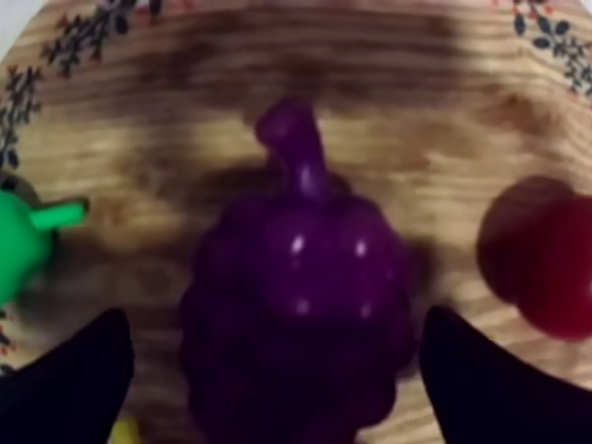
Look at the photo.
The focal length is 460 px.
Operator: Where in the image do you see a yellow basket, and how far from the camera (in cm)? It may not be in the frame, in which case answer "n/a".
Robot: n/a
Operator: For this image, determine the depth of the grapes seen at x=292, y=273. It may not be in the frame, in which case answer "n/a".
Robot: approx. 10.7 cm
